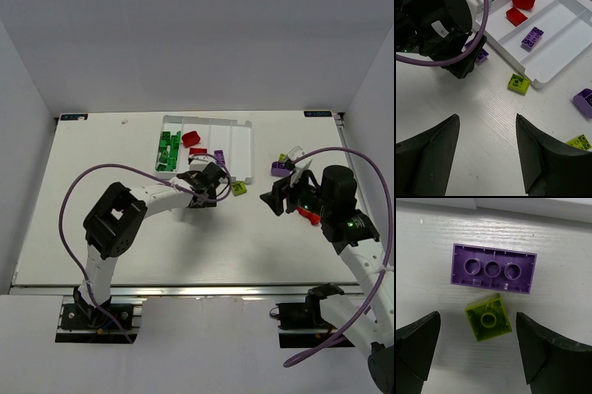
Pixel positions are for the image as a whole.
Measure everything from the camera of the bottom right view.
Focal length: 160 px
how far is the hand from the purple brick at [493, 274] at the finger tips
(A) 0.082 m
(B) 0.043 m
B
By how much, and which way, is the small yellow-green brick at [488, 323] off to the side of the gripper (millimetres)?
right 10 mm
